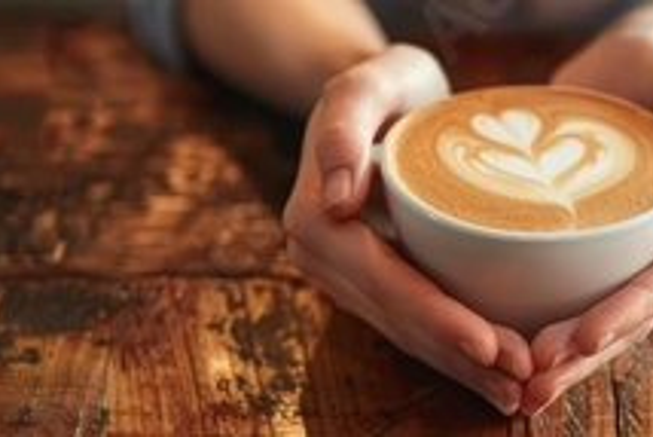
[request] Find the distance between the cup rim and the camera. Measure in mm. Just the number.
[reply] 880
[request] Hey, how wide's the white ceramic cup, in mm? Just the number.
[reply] 96
